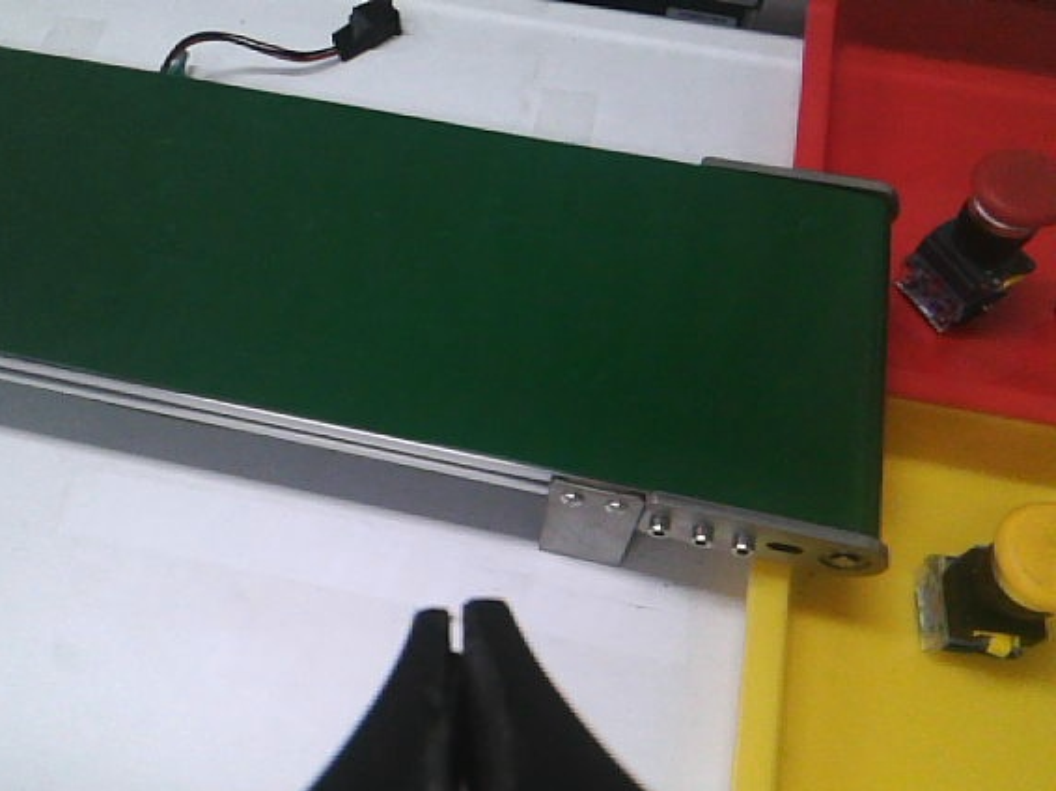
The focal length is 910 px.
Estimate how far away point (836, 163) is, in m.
0.47
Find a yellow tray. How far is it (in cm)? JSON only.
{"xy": [896, 769], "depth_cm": 33.0}
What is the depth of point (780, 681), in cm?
32.2
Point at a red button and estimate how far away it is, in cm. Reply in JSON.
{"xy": [1012, 178], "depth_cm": 36.1}
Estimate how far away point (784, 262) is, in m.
0.35
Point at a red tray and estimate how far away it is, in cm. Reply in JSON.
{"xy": [920, 84], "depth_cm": 49.1}
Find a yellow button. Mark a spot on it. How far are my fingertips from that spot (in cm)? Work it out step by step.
Where the fingertips would meet: at (470, 676), depth ≈ 11.7 cm
Yellow button: at (1025, 541), depth ≈ 29.6 cm
Forward = object depth - fingertip depth = 29.6 - 11.7 = 17.9 cm
Right of the fingertips ≈ 17.9 cm
Down from the fingertips ≈ 0.5 cm
Total distance = sqrt(forward^2 + right^2 + down^2) = sqrt(17.9^2 + 17.9^2 + 0.5^2) = 25.3 cm
